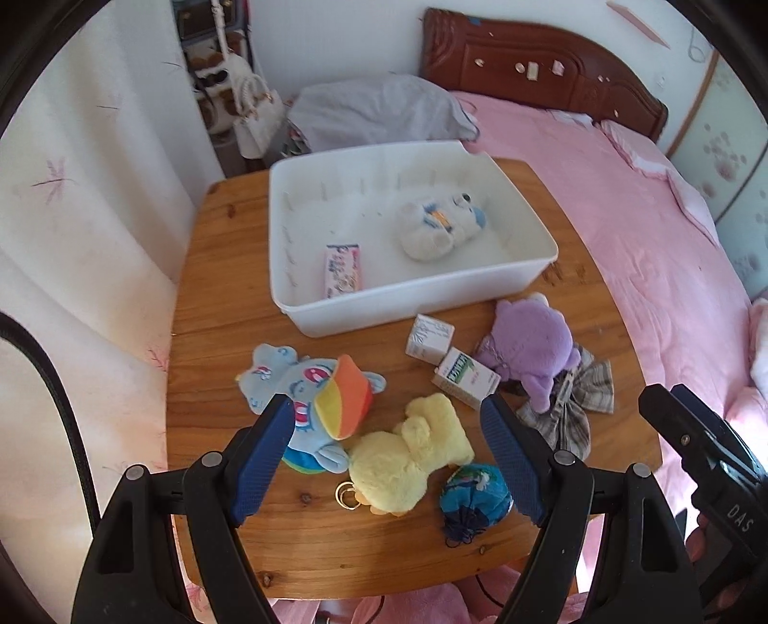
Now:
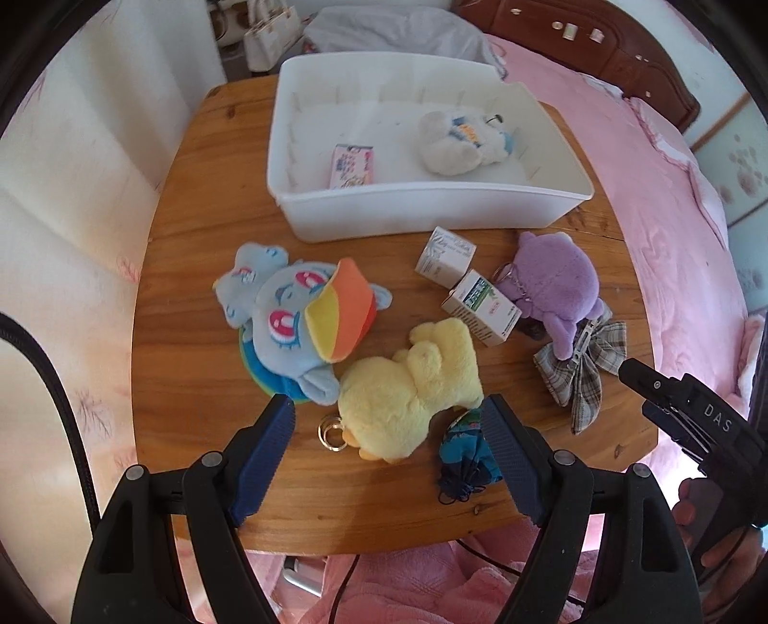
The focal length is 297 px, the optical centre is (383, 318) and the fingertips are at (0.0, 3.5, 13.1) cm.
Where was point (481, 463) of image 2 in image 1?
[477, 509]
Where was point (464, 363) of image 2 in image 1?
[449, 429]
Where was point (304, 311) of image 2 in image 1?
[314, 402]
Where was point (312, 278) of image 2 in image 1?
[318, 374]
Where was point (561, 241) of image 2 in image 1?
[532, 305]
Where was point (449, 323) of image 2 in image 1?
[434, 398]
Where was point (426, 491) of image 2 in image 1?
[433, 538]
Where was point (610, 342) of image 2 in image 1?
[595, 383]
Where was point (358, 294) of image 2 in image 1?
[356, 385]
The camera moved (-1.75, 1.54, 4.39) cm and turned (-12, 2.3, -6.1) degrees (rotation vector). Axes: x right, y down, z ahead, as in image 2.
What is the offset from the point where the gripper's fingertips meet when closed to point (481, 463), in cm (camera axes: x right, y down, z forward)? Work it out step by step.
In image 1: (477, 509)
Lens distortion: large, but it has little effect on this depth
Corrected for the turn = (477, 509) rotated by (12, -2.3, 6.1) degrees = (440, 436)
Parallax in x = 440 - 481 = -41 px
Pixels from centre = 440 - 383 = 57 px
Depth = (focal length * move right - pixels from centre * move ahead) / parallax = (297 * (-1.75) - 57 * 4.39) / (-41) = (-519.75 - 250.23) / (-41) = -769.98 / (-41) = 18.8 cm
Right of the camera: about 7.1 cm
Down from the camera: about 10.4 cm
From the fingertips = (right, down, depth) - fingertips = (7.1, 10.4, 18.8) - (0.0, 3.5, 13.1) = (7.1, 6.9, 5.7) cm
If I closed now, would that point be between the fingertips? no
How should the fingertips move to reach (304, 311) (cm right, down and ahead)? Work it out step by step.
In image 1: (314, 402)
Lens distortion: too large to triangulate
Depth by eye: about 17.1 cm
Right of the camera = (x - centre x) * depth / focal length = (304 - 383) * 17.1 / 297 = -4.5 cm
Down from the camera = (y - centre y) * depth / focal length = (311 - 318) * 17.1 / 297 = -0.4 cm
From the fingertips = (right, down, depth) - fingertips = (-4.5, -0.4, 17.1) - (0.0, 3.5, 13.1) = (-4.5, -3.9, 4.0) cm
If I closed now, would that point be between the fingertips? no
